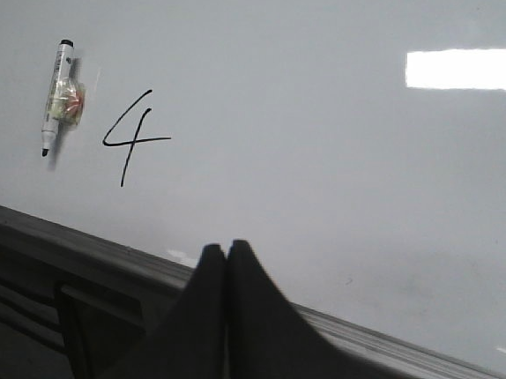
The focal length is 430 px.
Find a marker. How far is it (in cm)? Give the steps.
Position in the image: (62, 66)
Opposite edges: (44, 156), (67, 40)
Size in pixels = √((67 − 44)² + (156 − 40)²) = 118 px
Actual size ≈ 12.9 cm
Distance from the camera = focal length × actual size / size in pixels = 430 × 12.9 / 118 = 47.0 cm
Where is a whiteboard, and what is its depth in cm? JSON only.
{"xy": [361, 182], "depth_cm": 29.7}
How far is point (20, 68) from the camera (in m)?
0.532
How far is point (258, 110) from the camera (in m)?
0.353
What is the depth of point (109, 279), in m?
0.394
